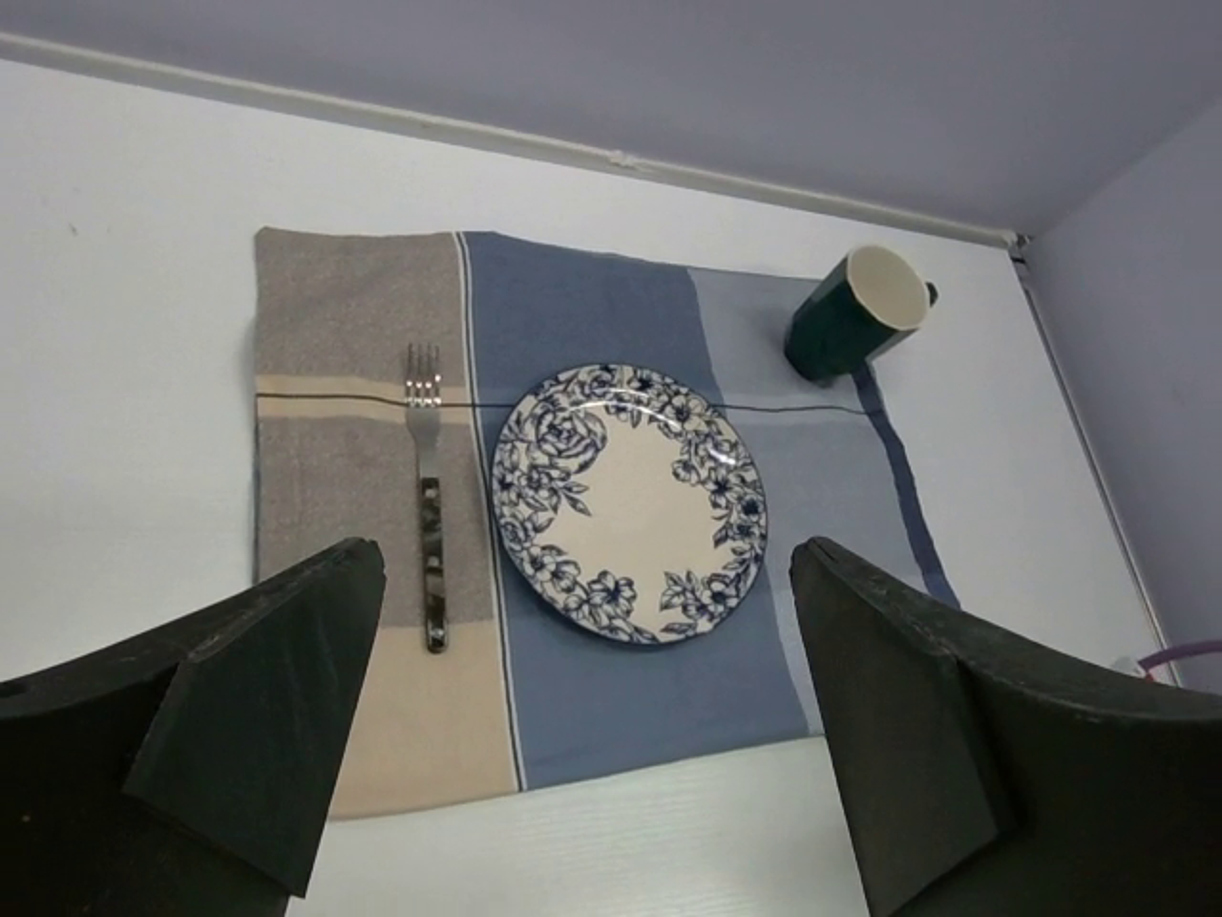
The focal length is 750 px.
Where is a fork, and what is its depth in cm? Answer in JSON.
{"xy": [422, 386], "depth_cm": 52.3}
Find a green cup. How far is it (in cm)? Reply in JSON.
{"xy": [871, 300], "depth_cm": 58.0}
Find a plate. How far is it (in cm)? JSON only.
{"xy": [631, 511], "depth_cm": 54.7}
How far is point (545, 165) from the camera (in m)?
0.658
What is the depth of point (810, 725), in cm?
53.6
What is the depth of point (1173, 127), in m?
0.763
